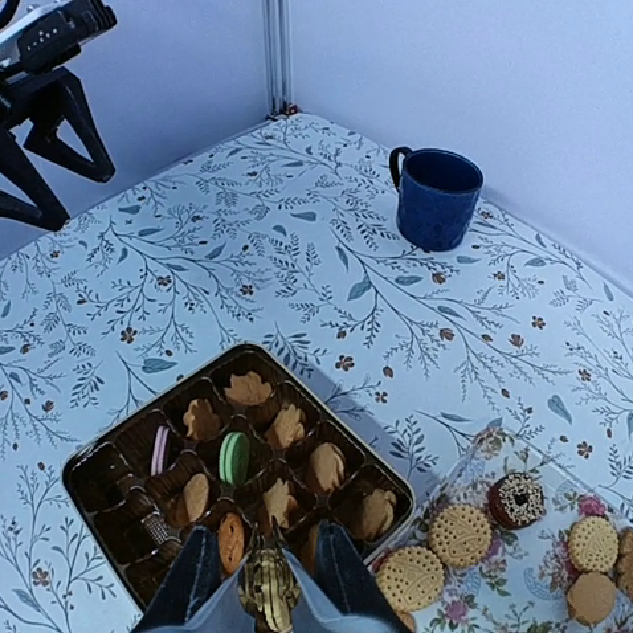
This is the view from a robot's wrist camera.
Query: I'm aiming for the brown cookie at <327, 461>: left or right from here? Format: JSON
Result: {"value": "right"}
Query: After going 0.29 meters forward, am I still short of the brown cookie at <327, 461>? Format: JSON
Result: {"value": false}
